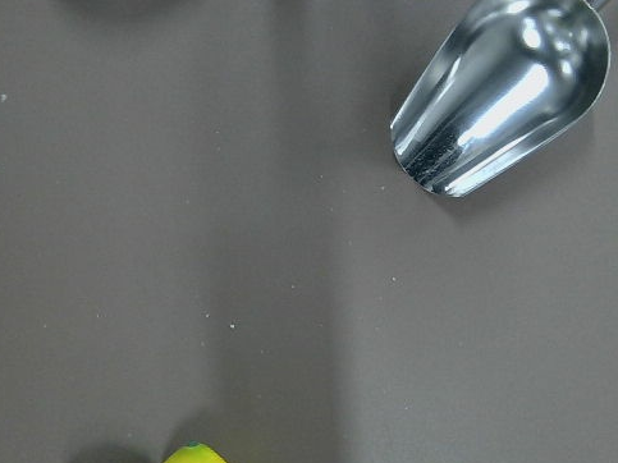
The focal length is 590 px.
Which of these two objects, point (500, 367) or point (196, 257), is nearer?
point (500, 367)

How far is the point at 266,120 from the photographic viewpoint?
42.1cm

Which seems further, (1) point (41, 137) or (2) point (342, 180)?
(1) point (41, 137)

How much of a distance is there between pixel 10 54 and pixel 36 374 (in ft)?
0.79

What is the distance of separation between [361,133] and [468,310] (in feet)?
0.46

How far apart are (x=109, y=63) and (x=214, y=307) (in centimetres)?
19.7

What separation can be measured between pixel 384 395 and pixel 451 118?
191 mm

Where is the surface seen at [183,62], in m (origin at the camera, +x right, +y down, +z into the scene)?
(-0.091, -0.124, 0.433)

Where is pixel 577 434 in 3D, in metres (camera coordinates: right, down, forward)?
(0.175, 0.132, 0.381)

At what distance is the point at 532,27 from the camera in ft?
1.21

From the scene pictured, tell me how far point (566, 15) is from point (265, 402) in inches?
12.63

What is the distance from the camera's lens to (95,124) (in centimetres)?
44.2

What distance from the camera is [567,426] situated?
382 mm

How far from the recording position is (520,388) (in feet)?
1.27

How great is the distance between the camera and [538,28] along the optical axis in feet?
1.20

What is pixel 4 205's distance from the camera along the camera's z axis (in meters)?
0.45

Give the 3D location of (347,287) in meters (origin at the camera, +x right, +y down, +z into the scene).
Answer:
(0.027, 0.038, 0.408)

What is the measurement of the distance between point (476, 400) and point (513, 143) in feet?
0.56

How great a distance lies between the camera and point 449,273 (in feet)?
1.30

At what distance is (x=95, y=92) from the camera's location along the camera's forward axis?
443 millimetres

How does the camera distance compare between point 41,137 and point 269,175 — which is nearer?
point 269,175
